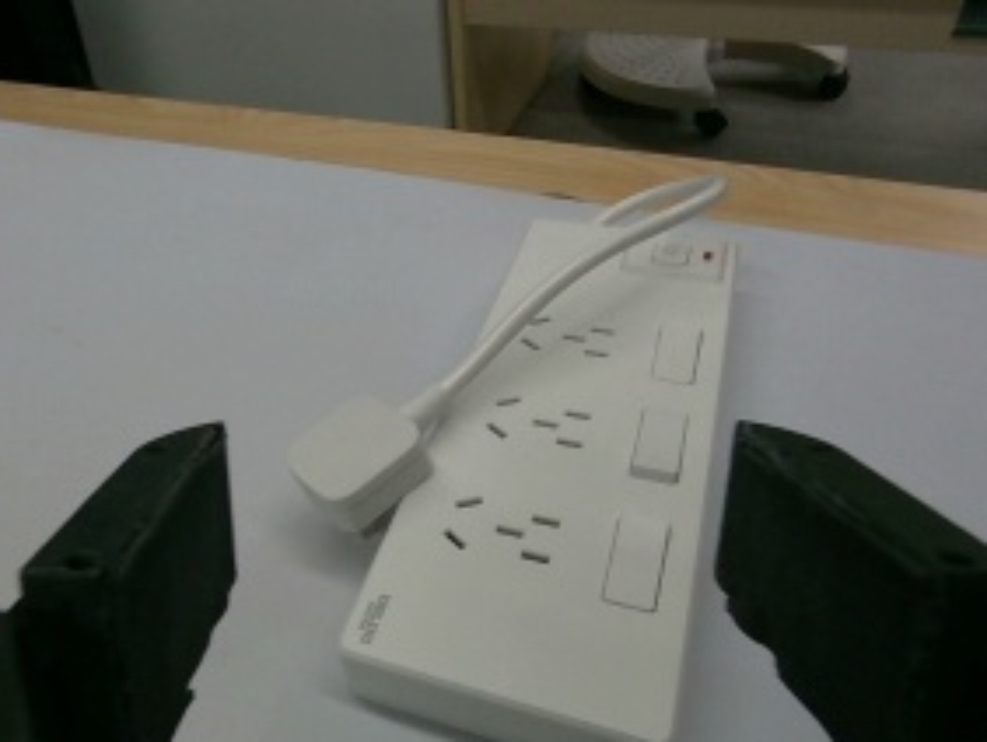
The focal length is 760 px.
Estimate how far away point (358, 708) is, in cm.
21.0
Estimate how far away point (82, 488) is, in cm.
27.8
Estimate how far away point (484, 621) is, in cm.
19.9
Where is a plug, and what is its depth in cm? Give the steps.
Location: (358, 460)
Endpoints: (316, 499), (407, 417)
Apparent span = sqrt((407 - 316)^2 + (499 - 417)^2) = 122 px
Actual span: about 3.7 cm
Distance = focal length * actual span / apparent span = 760 * 3.7 / 122 = 23.0 cm
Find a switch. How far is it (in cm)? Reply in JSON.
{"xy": [642, 533], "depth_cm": 21.3}
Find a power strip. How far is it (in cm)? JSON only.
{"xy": [512, 638], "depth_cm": 19.5}
